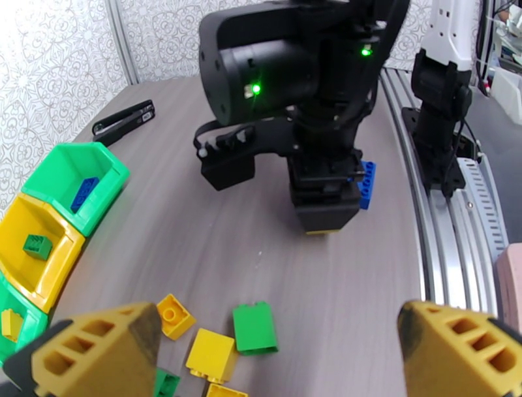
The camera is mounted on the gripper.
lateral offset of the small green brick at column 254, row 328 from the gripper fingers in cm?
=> Left by 1.7 centimeters
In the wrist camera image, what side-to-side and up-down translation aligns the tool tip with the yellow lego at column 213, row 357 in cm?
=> Left by 5.1 centimeters; down by 11.9 centimeters
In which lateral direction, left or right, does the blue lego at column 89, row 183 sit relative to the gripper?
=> Left
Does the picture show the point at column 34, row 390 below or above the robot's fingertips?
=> Below
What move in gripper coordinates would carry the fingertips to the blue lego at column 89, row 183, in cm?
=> Left by 29.0 centimeters; down by 7.0 centimeters; forward by 26.1 centimeters
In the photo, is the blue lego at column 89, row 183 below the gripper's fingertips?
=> No
